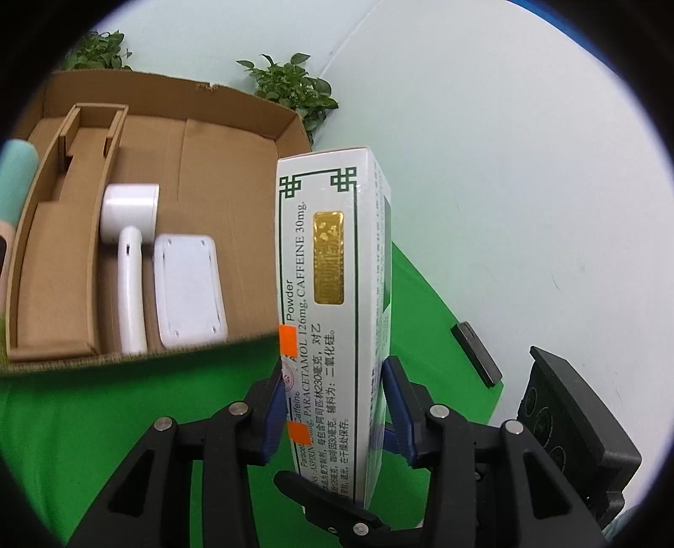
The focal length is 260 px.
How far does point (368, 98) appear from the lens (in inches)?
30.23

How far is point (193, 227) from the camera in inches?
9.94

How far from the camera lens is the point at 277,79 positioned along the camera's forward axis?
757 mm

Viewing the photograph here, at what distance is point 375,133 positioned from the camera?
2.517 feet

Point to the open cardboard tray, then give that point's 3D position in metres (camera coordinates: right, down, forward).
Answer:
[287,127], at (-0.094, -0.292, 0.384)

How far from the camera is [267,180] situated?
0.359 meters

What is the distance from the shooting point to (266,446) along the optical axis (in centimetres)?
7.0

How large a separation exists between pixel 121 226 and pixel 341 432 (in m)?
0.233

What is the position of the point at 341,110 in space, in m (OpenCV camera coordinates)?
(0.003, -0.748, 0.874)

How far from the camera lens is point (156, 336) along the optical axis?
186 mm

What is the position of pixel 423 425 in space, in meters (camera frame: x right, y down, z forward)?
(0.029, 0.045, 0.077)

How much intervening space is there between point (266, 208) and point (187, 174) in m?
0.123

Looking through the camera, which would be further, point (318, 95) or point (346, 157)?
point (318, 95)

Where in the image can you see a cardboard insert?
(55, 253)

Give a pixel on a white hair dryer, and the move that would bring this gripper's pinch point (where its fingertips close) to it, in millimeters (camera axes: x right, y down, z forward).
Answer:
(131,219), offset (-182, -98, 35)

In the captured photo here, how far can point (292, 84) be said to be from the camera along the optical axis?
77.2 centimetres

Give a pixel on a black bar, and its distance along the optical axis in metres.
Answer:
(478,354), 0.506 metres

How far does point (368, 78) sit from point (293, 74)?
1.000ft

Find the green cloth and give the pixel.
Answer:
(105, 422)

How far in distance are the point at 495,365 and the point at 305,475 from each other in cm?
56.6

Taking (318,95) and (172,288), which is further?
(318,95)

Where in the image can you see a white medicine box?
(333, 270)
